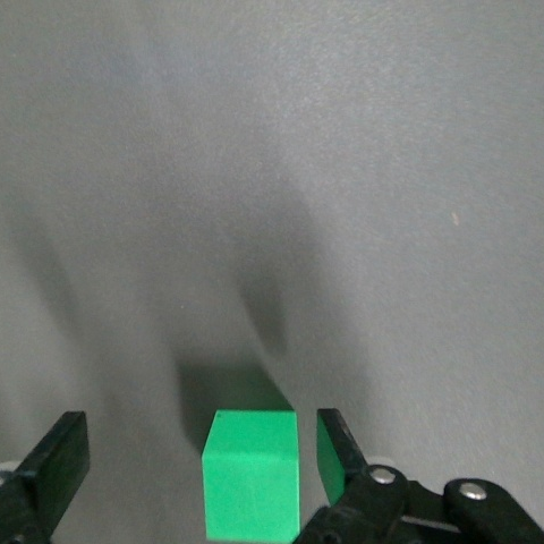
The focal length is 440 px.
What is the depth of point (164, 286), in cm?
18.2
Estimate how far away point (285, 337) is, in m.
0.181
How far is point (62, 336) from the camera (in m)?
0.190
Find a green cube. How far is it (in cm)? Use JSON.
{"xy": [252, 474], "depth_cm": 15.5}
